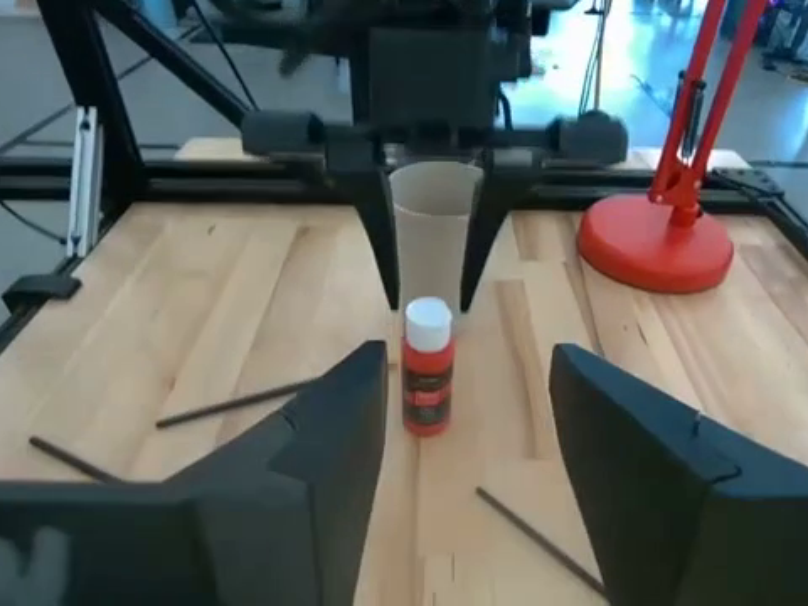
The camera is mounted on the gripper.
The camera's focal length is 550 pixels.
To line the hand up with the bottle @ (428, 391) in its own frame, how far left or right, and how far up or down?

10 mm to the left, then 115 mm down

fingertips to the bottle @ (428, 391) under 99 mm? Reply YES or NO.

NO

